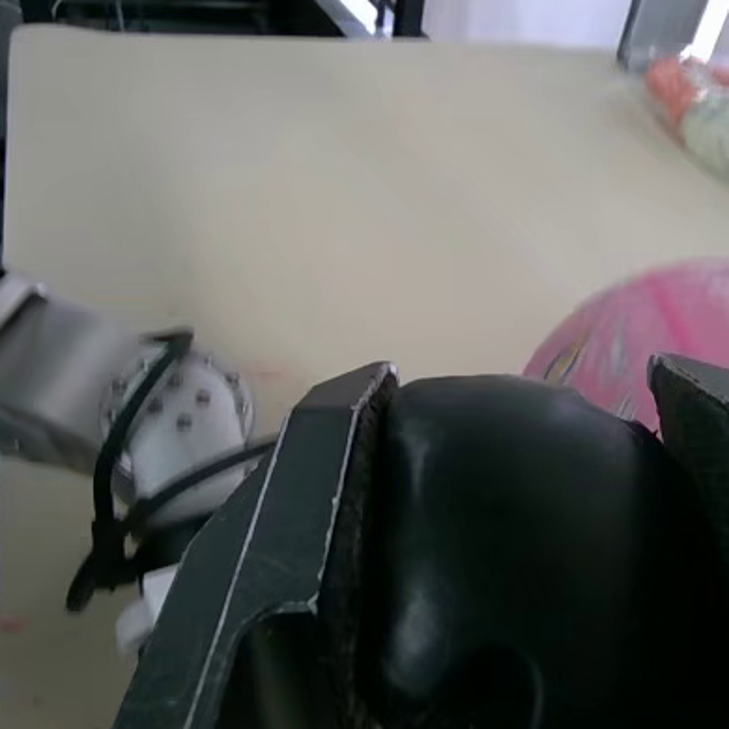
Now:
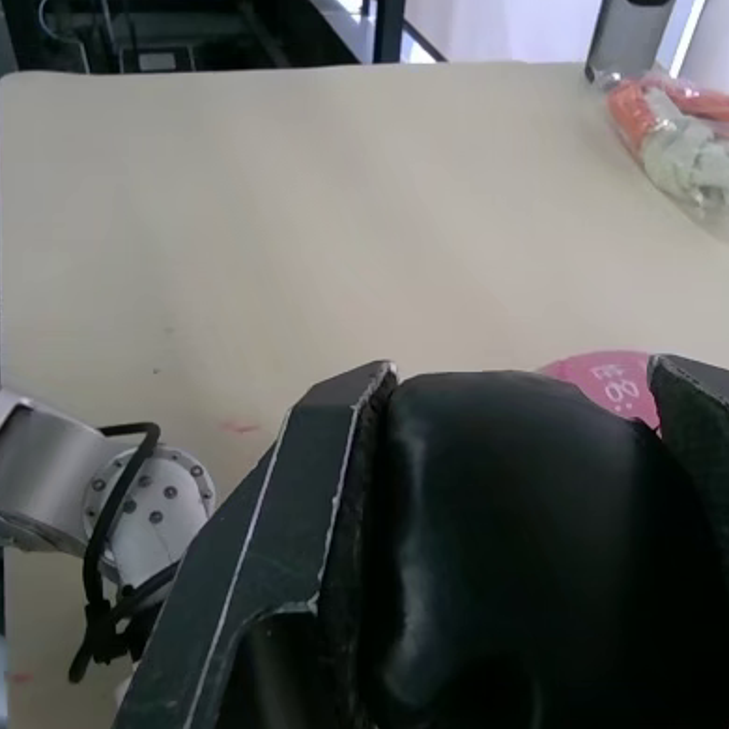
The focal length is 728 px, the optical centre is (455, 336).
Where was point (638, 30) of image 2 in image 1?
[676, 9]
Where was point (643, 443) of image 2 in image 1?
on the gripper
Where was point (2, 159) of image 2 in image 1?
[10, 104]
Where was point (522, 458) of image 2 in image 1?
on the gripper
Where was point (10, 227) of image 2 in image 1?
[15, 166]
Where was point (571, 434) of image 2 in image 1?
on the gripper
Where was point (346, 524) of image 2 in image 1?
on the gripper
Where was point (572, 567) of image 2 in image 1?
on the gripper
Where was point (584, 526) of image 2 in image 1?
on the gripper
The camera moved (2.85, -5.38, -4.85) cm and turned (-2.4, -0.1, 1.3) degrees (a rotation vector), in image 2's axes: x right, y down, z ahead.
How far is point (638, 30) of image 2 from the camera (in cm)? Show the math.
In image 1: (676, 9)
Lens distortion: small
Without the rotation = (676, 9) rotated by (2.4, 0.1, -1.3) degrees = (674, -34)
Shift in y = -34 − 30 = -64 px
Pixels from centre = -34 − 336 = -370 px
Depth = (focal length × move down − pixels from centre × move ahead) / shift = (728 × (-5.38) − (-370) × (-4.85)) / (-64) = (-3916.64 − 1794.5) / (-64) = -5711.14 / (-64) = 89.2 cm
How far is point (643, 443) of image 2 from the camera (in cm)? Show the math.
In image 1: it moves with the camera, so can't triangulate
Depth by eye ≈ 8.6 cm
